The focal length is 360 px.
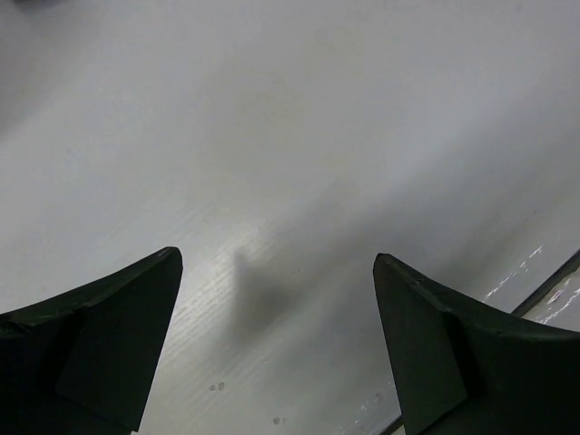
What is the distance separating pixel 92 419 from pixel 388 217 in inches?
6.92

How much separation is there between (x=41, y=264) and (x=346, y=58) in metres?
0.23

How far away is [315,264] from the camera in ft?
0.70

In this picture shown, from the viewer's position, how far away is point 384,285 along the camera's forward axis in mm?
134

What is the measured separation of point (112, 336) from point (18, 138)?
20.5cm

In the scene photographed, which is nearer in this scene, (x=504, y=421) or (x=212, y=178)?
(x=504, y=421)

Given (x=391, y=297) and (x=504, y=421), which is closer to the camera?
(x=504, y=421)

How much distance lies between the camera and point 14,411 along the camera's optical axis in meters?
0.07

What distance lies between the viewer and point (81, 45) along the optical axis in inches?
9.34

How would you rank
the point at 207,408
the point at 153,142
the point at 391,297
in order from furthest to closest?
the point at 153,142 > the point at 207,408 > the point at 391,297

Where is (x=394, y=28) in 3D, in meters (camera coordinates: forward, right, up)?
(0.230, 0.067, 0.122)

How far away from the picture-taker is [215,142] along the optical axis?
22.6 cm

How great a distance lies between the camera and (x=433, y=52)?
0.745ft

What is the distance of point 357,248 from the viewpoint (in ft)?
0.70

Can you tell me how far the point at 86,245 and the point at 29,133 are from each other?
0.09m

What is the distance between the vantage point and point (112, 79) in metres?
0.23

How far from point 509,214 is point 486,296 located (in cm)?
5.1

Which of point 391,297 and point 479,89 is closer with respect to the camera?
point 391,297

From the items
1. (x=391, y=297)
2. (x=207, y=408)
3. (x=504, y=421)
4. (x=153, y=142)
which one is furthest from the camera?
(x=153, y=142)

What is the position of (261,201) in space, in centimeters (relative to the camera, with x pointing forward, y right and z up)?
(22.0, -1.8, 1.0)

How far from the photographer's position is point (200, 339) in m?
0.21

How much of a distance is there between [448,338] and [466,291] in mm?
147

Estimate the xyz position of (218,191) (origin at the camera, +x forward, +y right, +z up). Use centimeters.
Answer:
(22.2, -4.4, 1.6)
